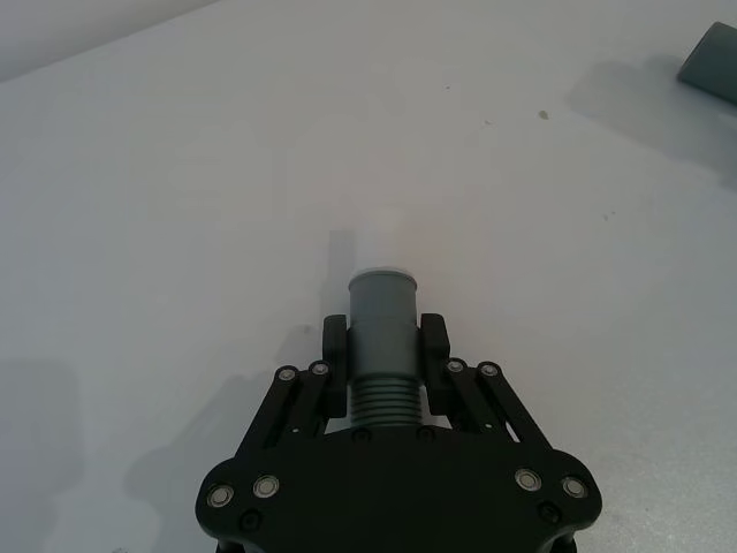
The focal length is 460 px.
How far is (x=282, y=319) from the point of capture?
0.587 feet

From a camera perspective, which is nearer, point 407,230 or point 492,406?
point 492,406

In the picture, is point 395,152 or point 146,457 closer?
point 146,457

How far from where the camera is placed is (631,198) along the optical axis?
0.708ft

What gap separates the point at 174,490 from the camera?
0.148 m

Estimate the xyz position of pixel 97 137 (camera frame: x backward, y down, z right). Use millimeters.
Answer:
(-226, -66, -137)

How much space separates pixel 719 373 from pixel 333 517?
6.94 inches

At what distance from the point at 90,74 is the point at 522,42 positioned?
9.61 inches

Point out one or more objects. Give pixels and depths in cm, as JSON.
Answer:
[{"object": "white-tipped cuff", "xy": [380, 302], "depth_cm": 15.9}, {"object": "worktop", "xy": [174, 173], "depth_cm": 21.2}, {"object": "pipe", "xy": [382, 398], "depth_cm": 14.4}]

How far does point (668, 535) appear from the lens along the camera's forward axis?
151 mm

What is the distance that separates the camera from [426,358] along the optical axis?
150 millimetres

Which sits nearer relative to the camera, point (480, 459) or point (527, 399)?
point (480, 459)

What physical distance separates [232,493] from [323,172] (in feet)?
0.489

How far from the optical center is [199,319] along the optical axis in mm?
177

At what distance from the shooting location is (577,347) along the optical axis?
0.177 meters

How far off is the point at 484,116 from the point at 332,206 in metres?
0.093

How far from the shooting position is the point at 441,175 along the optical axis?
209 mm

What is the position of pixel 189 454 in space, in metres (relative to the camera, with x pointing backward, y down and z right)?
(-0.154, 0.063, -0.062)
